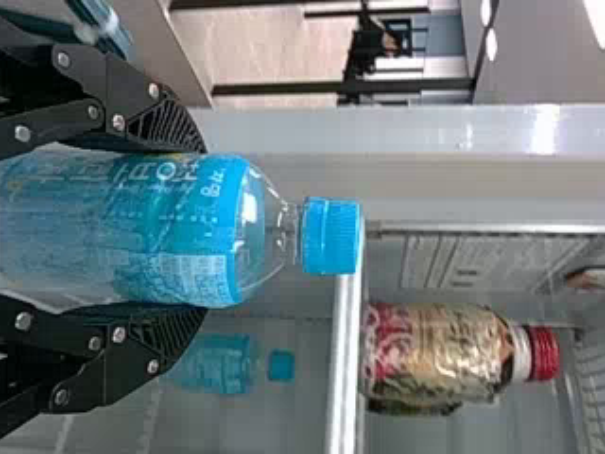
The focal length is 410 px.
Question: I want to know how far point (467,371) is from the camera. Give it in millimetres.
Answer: That's 246 millimetres.

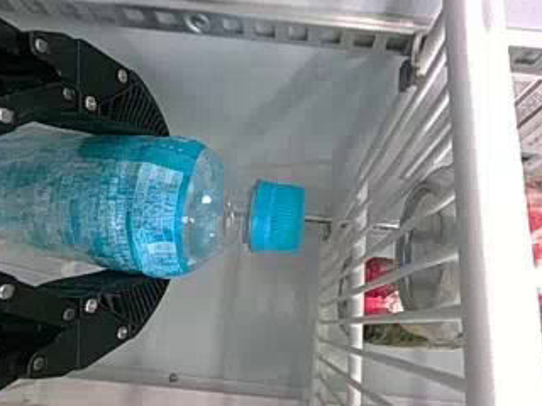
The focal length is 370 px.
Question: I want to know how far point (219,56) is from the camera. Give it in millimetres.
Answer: That's 176 millimetres.

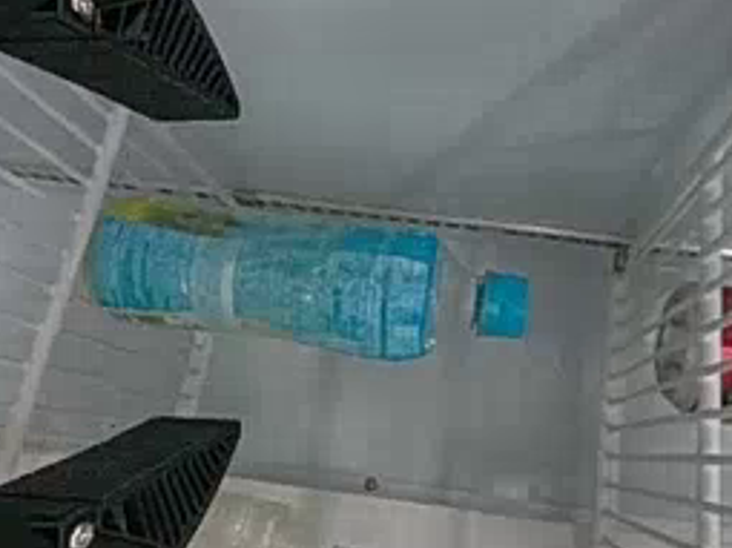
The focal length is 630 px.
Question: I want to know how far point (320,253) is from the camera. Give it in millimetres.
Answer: That's 284 millimetres.

